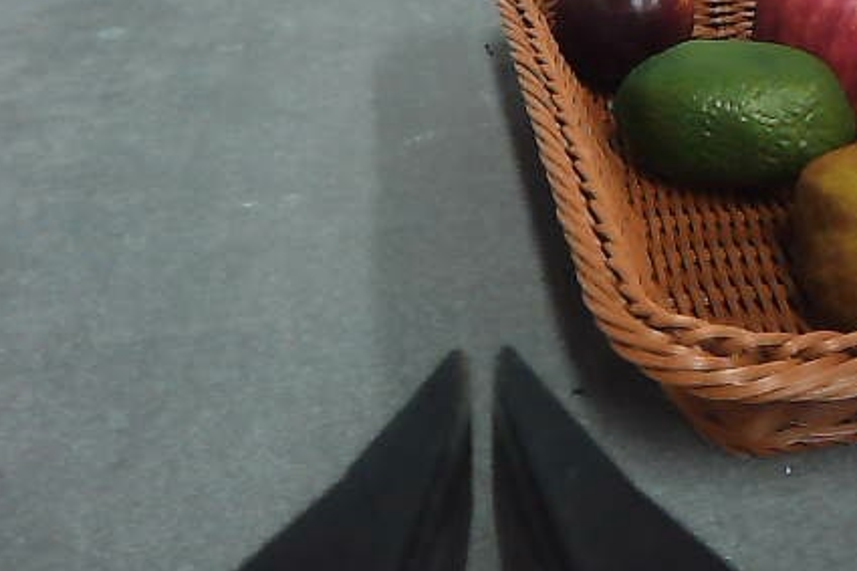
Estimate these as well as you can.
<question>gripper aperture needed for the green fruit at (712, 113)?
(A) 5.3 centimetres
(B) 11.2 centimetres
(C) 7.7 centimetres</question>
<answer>(A)</answer>
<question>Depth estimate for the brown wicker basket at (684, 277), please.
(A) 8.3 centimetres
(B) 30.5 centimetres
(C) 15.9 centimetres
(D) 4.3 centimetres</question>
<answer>(B)</answer>
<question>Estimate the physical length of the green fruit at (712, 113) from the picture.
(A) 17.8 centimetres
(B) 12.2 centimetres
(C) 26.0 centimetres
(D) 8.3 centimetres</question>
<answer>(D)</answer>
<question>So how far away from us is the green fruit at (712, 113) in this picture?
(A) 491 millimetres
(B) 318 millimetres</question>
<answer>(B)</answer>
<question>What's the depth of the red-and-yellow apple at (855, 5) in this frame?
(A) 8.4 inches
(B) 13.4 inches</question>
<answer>(B)</answer>
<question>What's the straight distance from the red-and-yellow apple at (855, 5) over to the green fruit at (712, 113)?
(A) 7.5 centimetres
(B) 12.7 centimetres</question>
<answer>(A)</answer>
